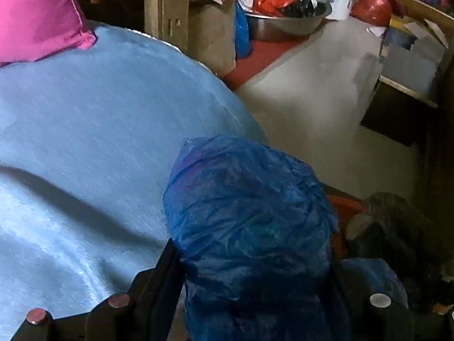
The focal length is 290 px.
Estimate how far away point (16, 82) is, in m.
0.274
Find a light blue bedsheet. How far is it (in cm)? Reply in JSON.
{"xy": [17, 184], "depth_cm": 18.1}
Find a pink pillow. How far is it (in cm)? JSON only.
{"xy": [33, 14], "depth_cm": 24.3}
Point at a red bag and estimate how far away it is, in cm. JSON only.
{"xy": [376, 3], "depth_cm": 143.1}
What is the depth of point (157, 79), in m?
0.302
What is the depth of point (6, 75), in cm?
28.4
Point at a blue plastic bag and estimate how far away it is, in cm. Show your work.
Position in the image: (252, 221)
Endpoints: (184, 270), (330, 258)
Span in the image = √((330 − 184)² + (270 − 258)²) = 146 px
Real span ≈ 5.2 cm
Distance = focal length × real span / span in the image = 290 × 5.2 / 146 = 10.3 cm
